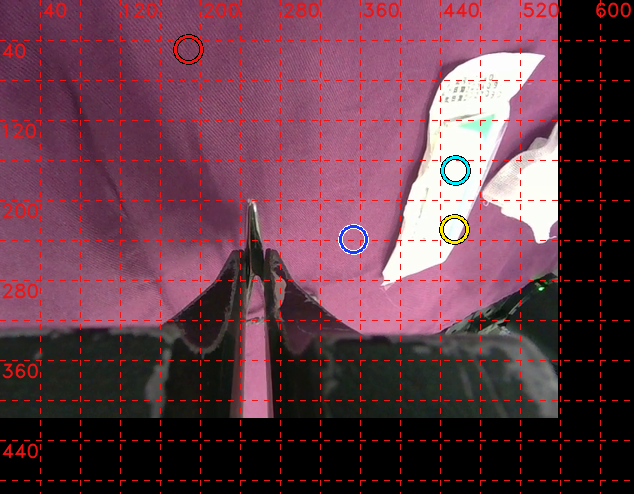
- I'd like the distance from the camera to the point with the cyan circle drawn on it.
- approx. 0.188 metres
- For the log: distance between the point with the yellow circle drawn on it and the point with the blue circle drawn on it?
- approx. 0.072 metres
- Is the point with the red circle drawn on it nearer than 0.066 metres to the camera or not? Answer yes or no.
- no
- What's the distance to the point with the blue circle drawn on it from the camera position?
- approx. 0.192 metres
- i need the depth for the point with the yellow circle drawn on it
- approx. 0.224 metres
